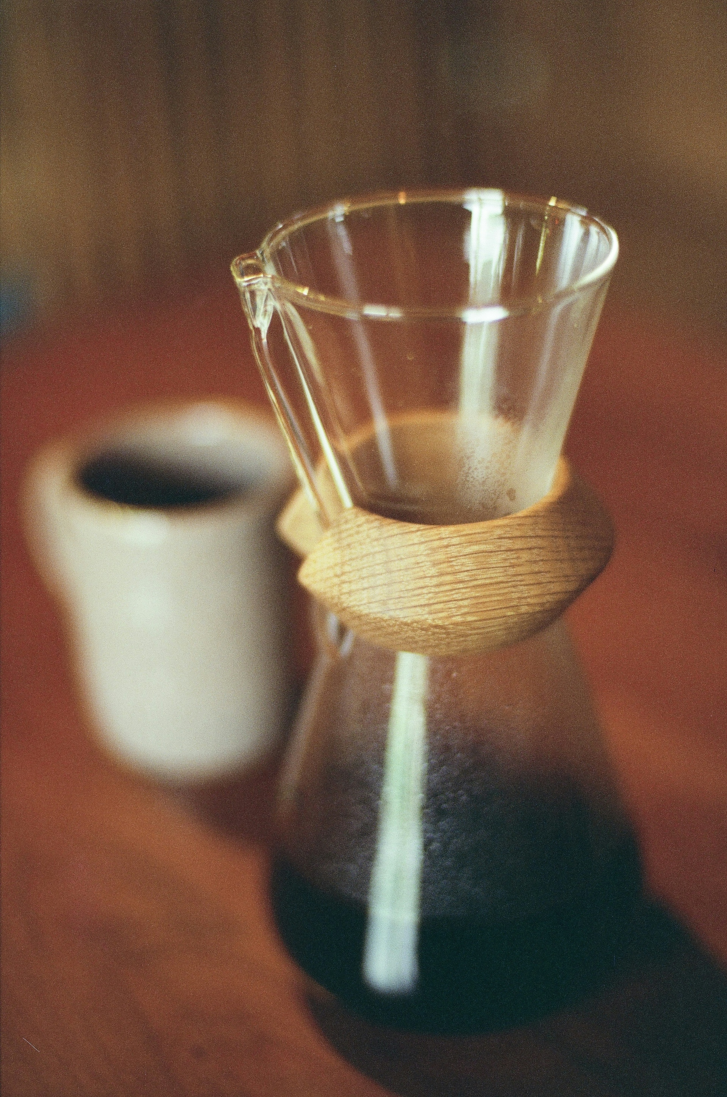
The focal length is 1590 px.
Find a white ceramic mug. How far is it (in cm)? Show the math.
Location: (170, 585)
Edge pixels: (147, 410), (200, 776)
Apparent size = sqrt((200 - 147)**2 + (776 - 410)**2) = 370 px
Real size ~ 12.0 cm
Distance = focal length * real size / apparent size = 1590 * 12.0 / 370 = 51.6 cm
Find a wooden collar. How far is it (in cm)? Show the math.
Location: (452, 569)
Edge pixels: (300, 579), (610, 553)
Apparent size = sqrt((610 - 300)**2 + (579 - 553)**2) = 311 px
Real size ~ 7.5 cm
Distance = focal length * real size / apparent size = 1590 * 7.5 / 311 = 38.3 cm
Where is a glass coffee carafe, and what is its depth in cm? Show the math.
Location: (443, 743)
Edge pixels: (417, 196), (463, 1026)
Apparent size = sqrt((463 - 417)**2 + (1026 - 196)**2) = 831 px
Real size ~ 21.5 cm
Distance = focal length * real size / apparent size = 1590 * 21.5 / 831 = 41.1 cm
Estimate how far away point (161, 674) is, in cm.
51.5
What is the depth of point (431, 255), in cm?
43.2
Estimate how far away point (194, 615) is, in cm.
51.2
